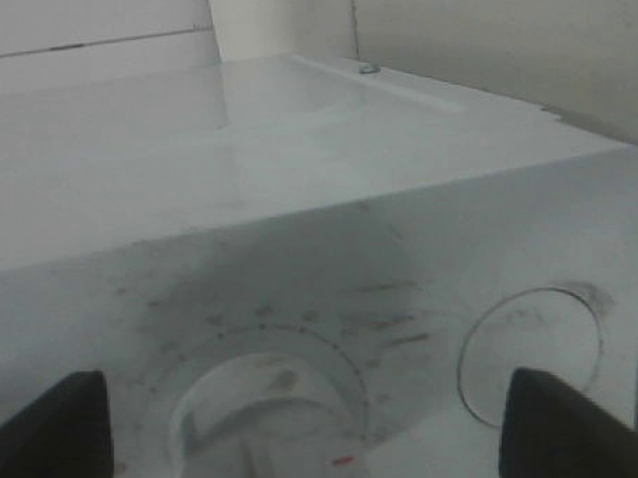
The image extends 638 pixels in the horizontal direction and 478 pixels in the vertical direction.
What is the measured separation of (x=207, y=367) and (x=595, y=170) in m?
0.089

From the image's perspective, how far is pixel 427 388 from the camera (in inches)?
5.96

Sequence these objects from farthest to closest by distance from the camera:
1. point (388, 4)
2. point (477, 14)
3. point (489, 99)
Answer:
1. point (388, 4)
2. point (477, 14)
3. point (489, 99)

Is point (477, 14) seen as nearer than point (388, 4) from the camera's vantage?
Yes

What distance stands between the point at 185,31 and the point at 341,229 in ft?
2.516

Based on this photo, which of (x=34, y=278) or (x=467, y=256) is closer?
(x=34, y=278)

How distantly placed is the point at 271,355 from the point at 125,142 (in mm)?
105

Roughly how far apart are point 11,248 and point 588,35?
15.4 cm

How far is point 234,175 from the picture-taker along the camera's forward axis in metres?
0.159

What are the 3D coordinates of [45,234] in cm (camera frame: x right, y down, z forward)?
(-5.3, -0.1, 13.5)

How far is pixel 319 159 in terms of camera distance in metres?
0.166

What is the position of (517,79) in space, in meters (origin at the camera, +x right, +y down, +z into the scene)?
(0.065, -0.052, 0.229)

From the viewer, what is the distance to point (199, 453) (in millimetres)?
125

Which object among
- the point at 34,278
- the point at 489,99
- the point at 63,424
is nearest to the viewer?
the point at 63,424

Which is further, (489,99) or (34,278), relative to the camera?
(489,99)

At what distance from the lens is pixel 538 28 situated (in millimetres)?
213

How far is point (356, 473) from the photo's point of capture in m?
0.135

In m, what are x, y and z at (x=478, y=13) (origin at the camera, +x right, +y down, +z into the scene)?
(0.056, -0.080, 0.248)

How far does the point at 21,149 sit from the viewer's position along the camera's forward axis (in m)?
0.222

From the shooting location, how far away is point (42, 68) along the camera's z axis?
0.787 metres

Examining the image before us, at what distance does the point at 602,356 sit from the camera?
0.161 metres

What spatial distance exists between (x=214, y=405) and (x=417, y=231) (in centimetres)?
5.2
